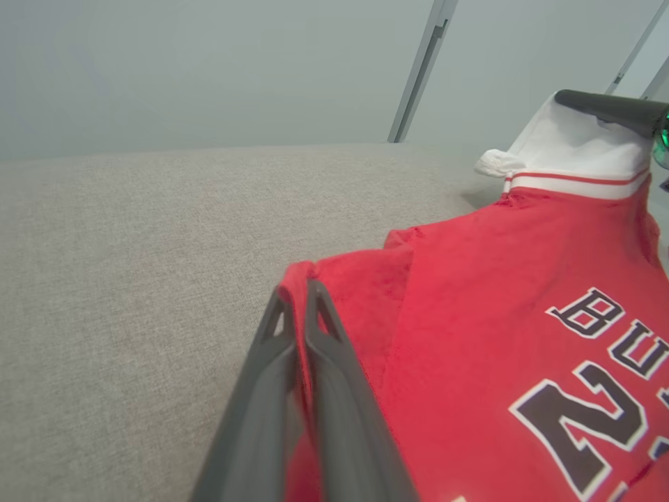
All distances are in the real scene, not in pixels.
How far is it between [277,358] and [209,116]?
1.989 feet

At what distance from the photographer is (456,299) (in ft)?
0.66

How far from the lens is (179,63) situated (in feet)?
1.67

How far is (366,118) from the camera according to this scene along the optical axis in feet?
2.58

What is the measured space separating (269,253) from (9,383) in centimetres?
12.7

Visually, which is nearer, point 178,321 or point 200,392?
point 200,392

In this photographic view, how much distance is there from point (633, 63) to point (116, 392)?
1767mm

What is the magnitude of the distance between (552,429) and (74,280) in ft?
0.75

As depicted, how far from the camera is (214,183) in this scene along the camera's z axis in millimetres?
254

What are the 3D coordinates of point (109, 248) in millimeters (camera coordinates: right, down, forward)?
(-119, -1, 170)

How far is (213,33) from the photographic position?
513 mm

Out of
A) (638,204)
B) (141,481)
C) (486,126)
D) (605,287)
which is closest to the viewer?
(141,481)

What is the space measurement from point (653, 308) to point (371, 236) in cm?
21.3

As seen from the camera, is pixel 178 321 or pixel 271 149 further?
pixel 271 149

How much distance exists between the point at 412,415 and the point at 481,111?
1025mm

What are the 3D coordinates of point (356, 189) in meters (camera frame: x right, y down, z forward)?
(0.017, -0.051, 0.291)

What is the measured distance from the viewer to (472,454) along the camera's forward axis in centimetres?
13.6

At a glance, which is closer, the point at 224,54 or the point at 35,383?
the point at 35,383

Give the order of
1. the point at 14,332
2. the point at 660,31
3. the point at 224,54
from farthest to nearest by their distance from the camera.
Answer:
the point at 660,31
the point at 224,54
the point at 14,332

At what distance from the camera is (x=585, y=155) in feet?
0.96

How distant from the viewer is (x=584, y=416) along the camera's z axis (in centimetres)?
16.4

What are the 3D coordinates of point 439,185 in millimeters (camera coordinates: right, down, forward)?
(99, -63, 340)

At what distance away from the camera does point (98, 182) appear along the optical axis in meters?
0.23
